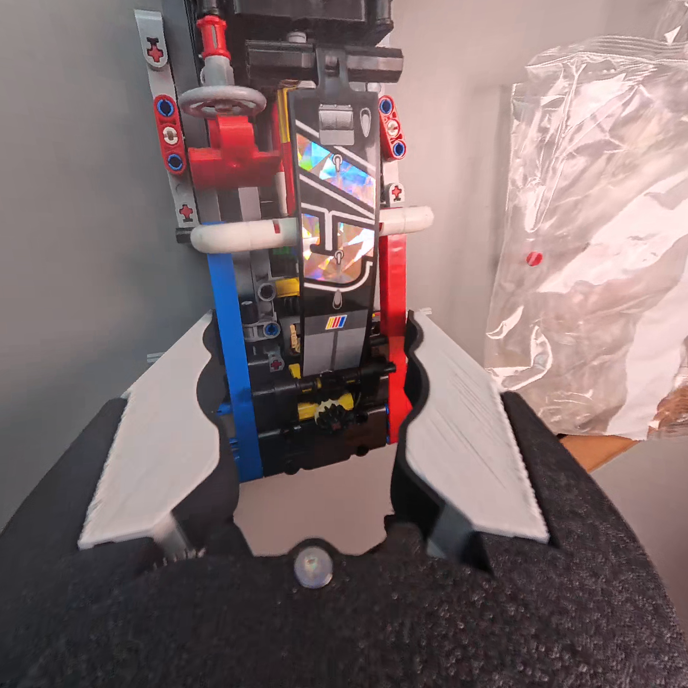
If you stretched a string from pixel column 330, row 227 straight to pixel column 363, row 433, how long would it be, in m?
0.086 m

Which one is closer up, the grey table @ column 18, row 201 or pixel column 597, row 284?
the grey table @ column 18, row 201

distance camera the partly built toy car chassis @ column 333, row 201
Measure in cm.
9.8 cm

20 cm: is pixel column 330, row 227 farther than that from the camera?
no

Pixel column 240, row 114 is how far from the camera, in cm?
9.2 cm

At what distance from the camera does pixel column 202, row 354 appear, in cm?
10.1 cm

